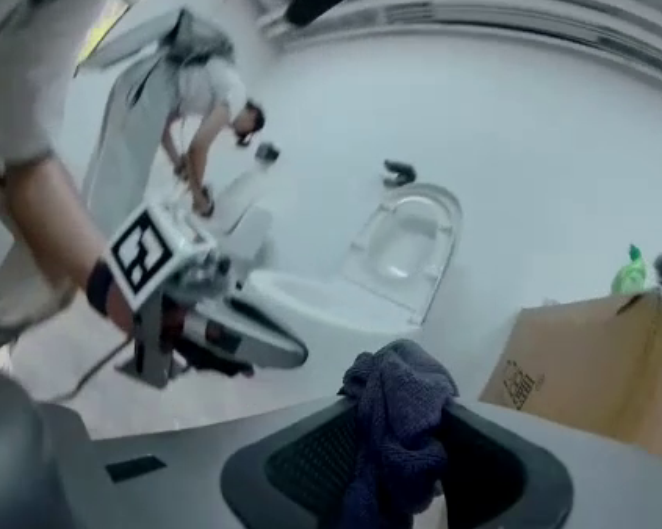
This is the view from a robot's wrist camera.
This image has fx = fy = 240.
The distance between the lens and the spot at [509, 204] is 88.4 centimetres.
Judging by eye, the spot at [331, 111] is 170.8 centimetres from the camera.
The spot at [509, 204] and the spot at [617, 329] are 92.9 centimetres apart.
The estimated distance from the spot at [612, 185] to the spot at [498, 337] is 97.7 centimetres.
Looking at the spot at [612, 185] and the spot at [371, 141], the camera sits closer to the spot at [612, 185].
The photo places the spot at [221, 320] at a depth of 19.3 centimetres.
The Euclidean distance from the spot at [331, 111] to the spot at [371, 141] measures 56.6 centimetres.
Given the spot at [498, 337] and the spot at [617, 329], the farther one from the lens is the spot at [498, 337].
